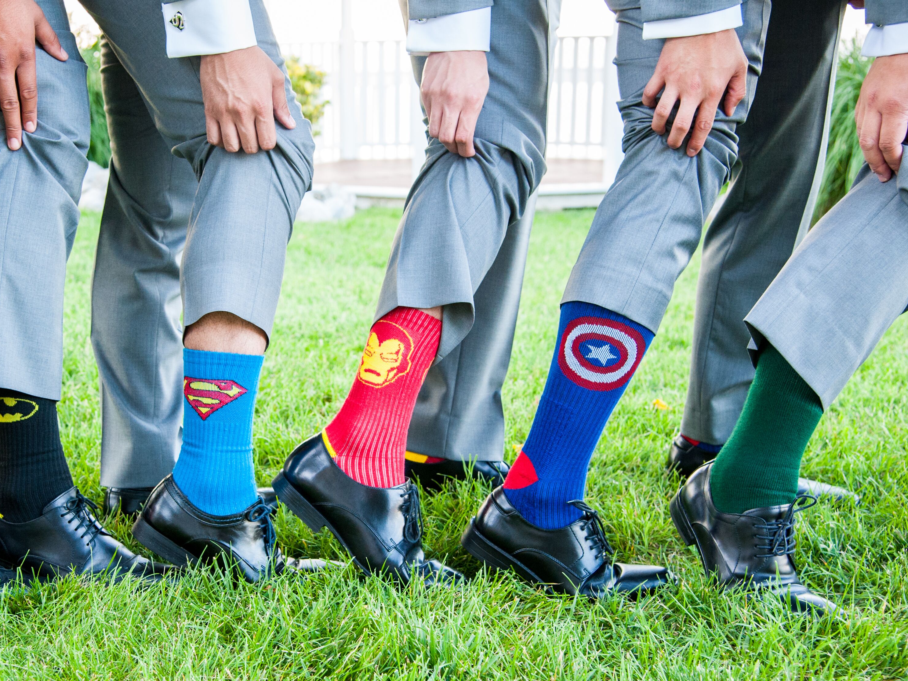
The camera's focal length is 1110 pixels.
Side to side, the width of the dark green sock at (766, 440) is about 0.3ft.
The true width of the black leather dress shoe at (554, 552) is 0.3ft.
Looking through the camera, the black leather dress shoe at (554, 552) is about 4.2ft away.
